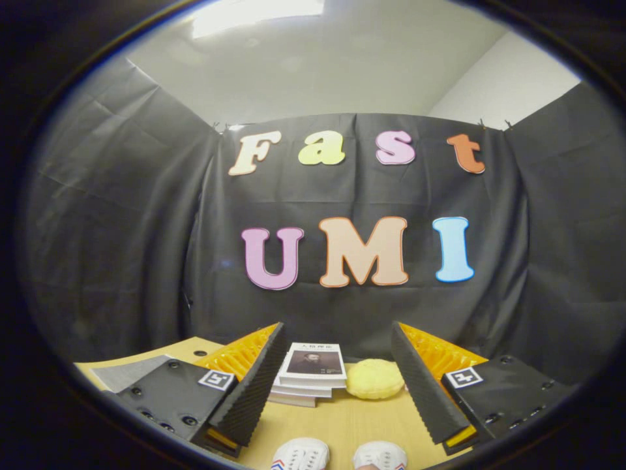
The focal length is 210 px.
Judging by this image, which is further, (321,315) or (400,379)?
(321,315)

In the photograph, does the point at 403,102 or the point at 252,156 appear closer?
the point at 252,156

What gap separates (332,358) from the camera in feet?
1.723

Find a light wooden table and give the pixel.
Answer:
[346,418]

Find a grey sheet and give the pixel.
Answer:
[127,372]

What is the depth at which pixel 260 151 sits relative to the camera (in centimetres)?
114.1

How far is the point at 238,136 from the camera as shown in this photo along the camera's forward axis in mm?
1236

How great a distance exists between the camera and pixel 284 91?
167.9 centimetres

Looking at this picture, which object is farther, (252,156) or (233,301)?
(252,156)

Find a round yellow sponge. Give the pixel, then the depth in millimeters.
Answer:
(375, 378), 407 millimeters

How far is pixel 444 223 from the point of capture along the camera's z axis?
795mm

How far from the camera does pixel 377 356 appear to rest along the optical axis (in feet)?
2.411

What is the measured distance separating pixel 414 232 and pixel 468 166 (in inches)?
20.25

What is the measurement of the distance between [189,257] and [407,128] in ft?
4.657

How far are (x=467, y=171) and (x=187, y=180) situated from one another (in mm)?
1506

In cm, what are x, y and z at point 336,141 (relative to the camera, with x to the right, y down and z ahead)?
(10.6, -56.4, 103.0)

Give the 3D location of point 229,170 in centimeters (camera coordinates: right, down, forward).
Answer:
(-50.4, -43.9, 115.6)

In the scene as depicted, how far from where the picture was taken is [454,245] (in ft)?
2.503

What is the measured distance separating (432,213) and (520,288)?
61.1cm

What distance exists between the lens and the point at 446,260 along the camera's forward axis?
0.762 metres
